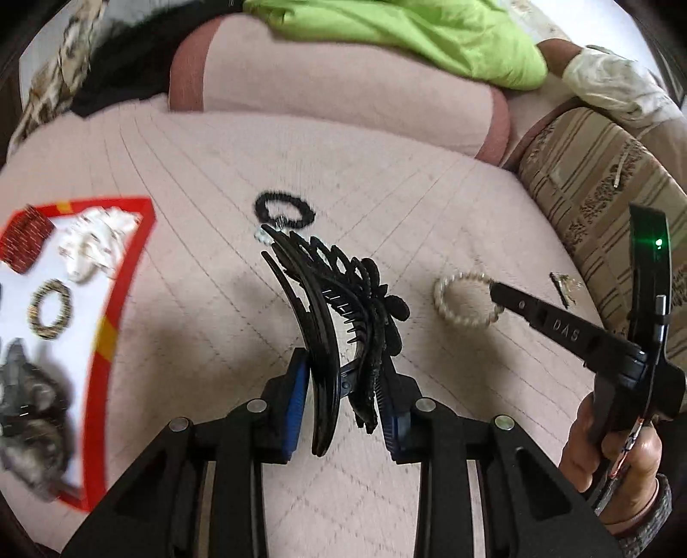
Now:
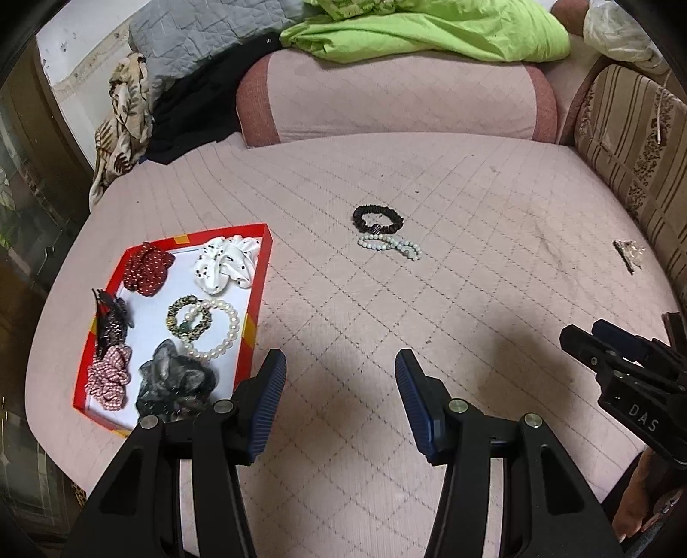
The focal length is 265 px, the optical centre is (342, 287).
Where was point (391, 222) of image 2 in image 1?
[300, 216]
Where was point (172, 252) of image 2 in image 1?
[53, 221]
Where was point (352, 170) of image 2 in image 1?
[269, 150]
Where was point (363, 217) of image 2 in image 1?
[267, 205]
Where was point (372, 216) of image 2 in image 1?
[278, 206]
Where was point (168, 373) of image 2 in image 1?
[18, 383]
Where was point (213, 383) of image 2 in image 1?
[67, 403]
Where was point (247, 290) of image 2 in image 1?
[112, 282]
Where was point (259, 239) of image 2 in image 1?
[137, 217]
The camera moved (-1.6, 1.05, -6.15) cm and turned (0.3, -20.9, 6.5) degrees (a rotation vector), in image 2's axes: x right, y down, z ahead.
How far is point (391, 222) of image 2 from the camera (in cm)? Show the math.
Match in image 1: (300, 216)
Lens distortion: small
With the camera's turn undone = (300, 216) rotated by (-0.3, 20.9, -6.5) degrees = (390, 217)
Disparity in y = 217 - 222 = -5 px, too small to triangulate
Depth: about 32.4 cm
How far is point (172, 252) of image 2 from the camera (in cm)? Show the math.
Match in image 1: (53, 221)
Lens distortion: too large to triangulate
Depth: about 33.0 cm
